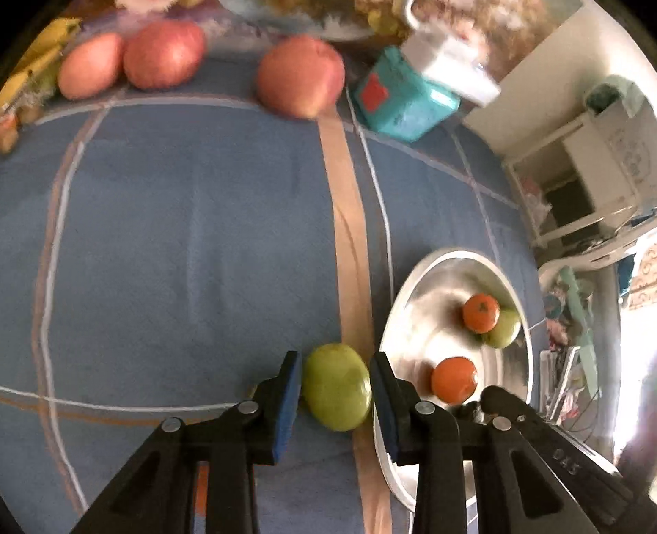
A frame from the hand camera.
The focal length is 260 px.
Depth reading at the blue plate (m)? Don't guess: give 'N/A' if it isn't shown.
N/A

Tell me the distance between the camera and the spot at pixel (344, 332). Give it in m.
0.161

Is there a green fruit in this image? Answer yes or no.
yes

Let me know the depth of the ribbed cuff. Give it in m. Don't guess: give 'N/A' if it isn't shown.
N/A

Tell me if the teal box is beyond 0.3 m from the camera. Answer yes or no. Don't guess: give 'N/A' if it isn't shown.
no

how far between the spot at pixel (431, 344) and the spot at pixel (267, 296)
Give it in m.
0.137

